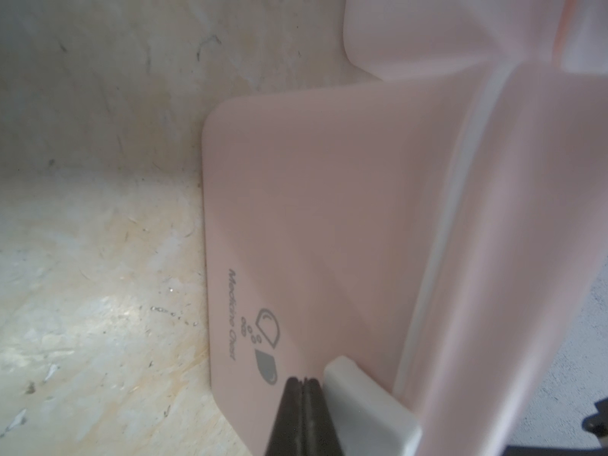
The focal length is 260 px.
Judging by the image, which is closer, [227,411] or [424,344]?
[424,344]

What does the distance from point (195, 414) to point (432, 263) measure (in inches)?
8.08

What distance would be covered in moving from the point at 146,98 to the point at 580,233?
153 millimetres

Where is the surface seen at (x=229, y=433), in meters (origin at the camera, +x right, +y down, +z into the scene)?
(-0.067, 0.173, 0.219)

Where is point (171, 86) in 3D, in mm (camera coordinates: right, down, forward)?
(-63, -63, 121)

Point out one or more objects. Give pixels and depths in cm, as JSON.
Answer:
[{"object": "white latch", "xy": [363, 398], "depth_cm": 7.6}]

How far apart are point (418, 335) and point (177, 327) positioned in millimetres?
142

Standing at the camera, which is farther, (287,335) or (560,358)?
(560,358)

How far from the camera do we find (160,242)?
0.134 m

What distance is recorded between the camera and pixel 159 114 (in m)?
0.120

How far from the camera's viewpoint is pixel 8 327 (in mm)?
97

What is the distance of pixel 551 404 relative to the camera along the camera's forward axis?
52.6 cm

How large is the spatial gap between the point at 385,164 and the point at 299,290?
0.181ft

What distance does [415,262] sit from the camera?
68 millimetres

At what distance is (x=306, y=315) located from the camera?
9.9cm

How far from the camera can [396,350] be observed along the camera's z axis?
0.075m

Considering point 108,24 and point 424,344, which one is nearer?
point 424,344

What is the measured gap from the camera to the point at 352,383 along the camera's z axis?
0.260 feet
